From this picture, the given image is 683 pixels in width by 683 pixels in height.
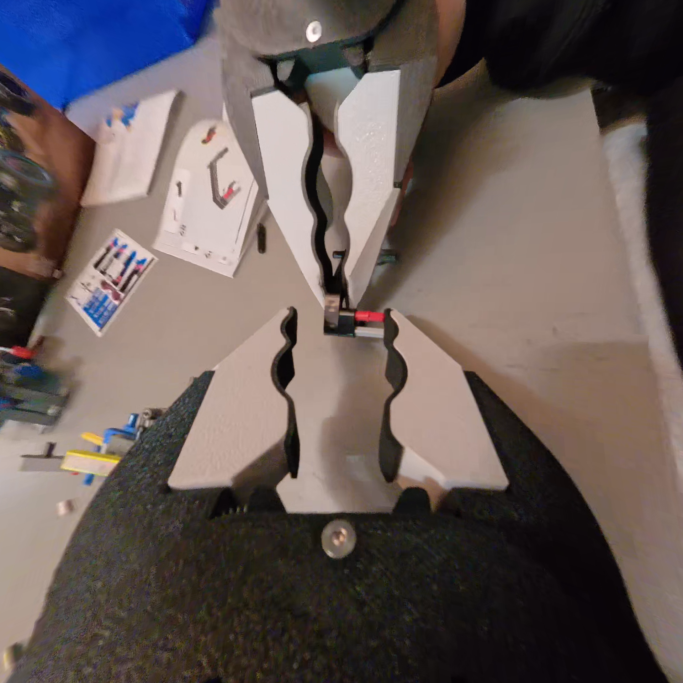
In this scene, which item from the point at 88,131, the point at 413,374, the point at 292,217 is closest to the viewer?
the point at 413,374

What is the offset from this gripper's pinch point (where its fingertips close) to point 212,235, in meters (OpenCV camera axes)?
(-0.105, -0.072, 0.082)

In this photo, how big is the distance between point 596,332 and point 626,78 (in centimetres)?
15.8

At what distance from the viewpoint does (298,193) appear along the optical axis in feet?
0.446

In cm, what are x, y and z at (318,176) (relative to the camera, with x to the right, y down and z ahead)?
(-1.3, -9.3, 16.2)

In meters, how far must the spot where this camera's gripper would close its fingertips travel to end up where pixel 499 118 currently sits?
0.167

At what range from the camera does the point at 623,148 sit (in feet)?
0.669

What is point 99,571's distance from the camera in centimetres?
4.9

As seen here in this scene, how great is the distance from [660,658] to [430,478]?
0.132 meters

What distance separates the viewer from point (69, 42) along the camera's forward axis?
0.338 meters

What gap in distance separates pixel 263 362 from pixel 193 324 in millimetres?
151

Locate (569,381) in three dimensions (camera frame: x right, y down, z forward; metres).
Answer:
(0.107, 0.019, 0.135)

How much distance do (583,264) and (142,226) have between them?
347 millimetres

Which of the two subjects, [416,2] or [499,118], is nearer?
[416,2]

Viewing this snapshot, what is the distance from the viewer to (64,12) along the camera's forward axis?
1.021ft

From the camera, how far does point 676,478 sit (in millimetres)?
115

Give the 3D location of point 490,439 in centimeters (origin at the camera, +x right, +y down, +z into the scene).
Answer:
(3.7, 2.5, 7.2)

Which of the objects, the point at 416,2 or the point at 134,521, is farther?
the point at 416,2

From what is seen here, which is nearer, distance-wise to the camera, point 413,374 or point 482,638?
point 482,638

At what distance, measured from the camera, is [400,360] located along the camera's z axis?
0.330 ft

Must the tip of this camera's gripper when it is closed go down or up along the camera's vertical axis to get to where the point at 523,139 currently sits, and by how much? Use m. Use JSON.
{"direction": "up", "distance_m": 0.109}

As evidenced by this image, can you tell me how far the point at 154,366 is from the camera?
0.220 meters

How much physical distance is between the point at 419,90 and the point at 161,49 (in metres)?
0.423

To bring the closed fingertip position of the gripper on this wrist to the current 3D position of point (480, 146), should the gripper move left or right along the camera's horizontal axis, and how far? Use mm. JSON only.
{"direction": "right", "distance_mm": 89}

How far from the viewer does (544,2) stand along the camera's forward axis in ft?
0.450

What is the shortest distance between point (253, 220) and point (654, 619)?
0.980 ft

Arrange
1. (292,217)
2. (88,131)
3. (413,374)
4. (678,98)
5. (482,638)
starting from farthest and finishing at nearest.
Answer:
(88,131) → (678,98) → (292,217) → (413,374) → (482,638)
